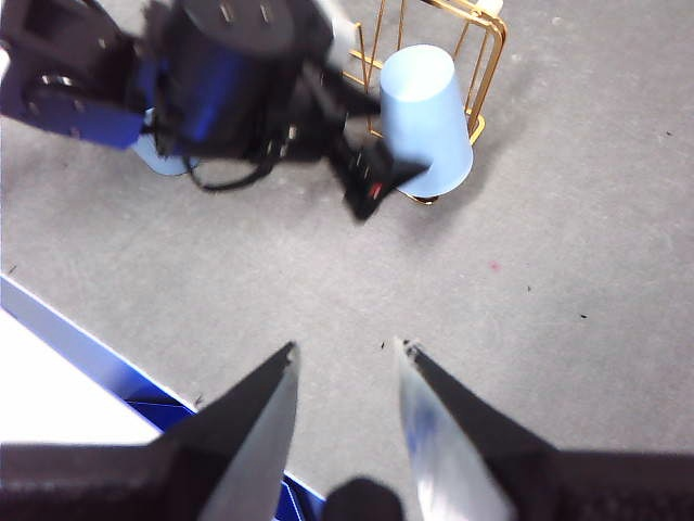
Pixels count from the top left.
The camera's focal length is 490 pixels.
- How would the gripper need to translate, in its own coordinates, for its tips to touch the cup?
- 5.4 centimeters right; 4.0 centimeters up; 27.6 centimeters forward
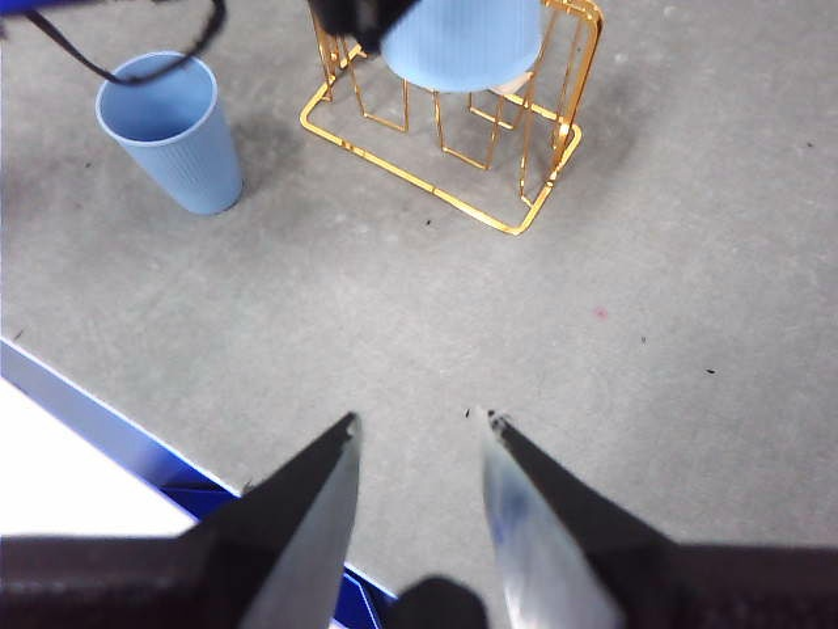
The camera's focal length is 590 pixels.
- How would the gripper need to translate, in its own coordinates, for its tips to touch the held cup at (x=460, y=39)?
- 1.5 centimeters right; 9.2 centimeters up; 22.9 centimeters forward
